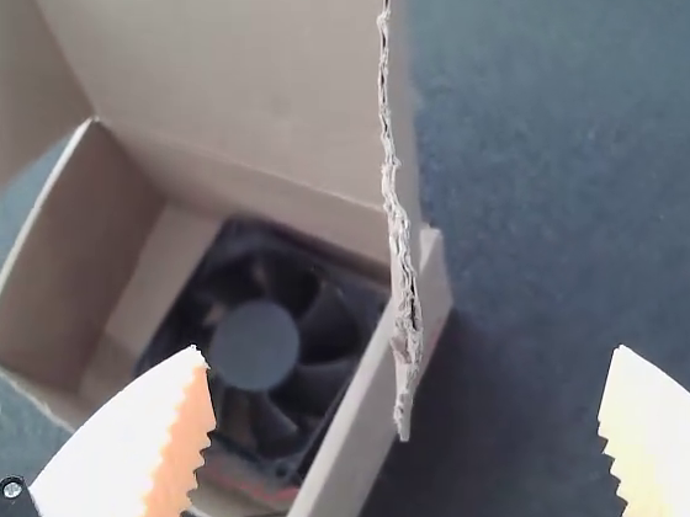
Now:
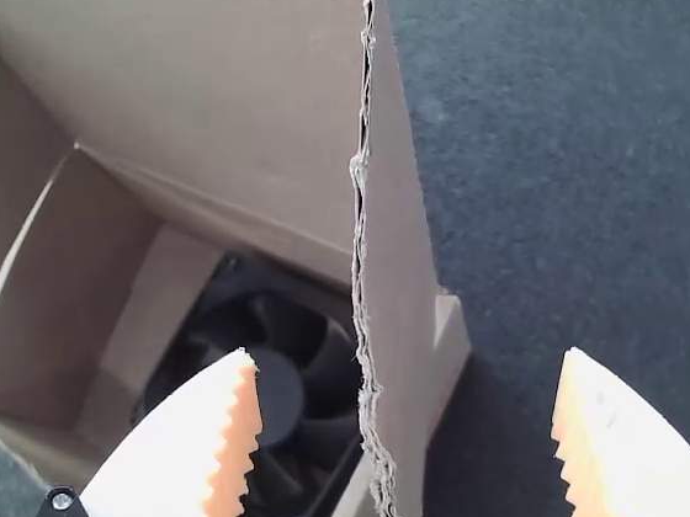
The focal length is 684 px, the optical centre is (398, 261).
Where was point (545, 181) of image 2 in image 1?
[515, 157]
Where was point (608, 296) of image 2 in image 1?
[575, 256]
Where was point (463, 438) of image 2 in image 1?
[446, 387]
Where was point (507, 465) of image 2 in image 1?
[487, 411]
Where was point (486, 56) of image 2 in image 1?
[460, 50]
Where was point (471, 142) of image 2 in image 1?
[448, 124]
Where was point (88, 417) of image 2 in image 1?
[91, 382]
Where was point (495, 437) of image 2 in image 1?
[476, 385]
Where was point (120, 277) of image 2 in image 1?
[126, 248]
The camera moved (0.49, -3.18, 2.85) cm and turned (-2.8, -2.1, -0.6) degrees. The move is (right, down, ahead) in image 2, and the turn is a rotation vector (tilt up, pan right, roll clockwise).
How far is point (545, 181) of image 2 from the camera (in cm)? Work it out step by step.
Match in image 1: (515, 157)
Lens distortion: small
Corrected for the turn = (515, 157) rotated by (2.8, 2.1, 0.6) degrees = (543, 123)
Shift in y = 123 − 181 = -58 px
Pixels from centre = 123 − 261 = -138 px
Depth = (focal length × move down − pixels from centre × move ahead) ÷ shift = (684 × (-3.18) − (-138) × 2.85) ÷ (-58) = (-2175.12 − (-393.3)) ÷ (-58) = -1781.82 ÷ (-58) = 30.7 cm
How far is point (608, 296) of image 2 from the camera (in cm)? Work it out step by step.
Match in image 1: (575, 256)
Lens distortion: too large to triangulate
Depth by eye ≈ 28.4 cm
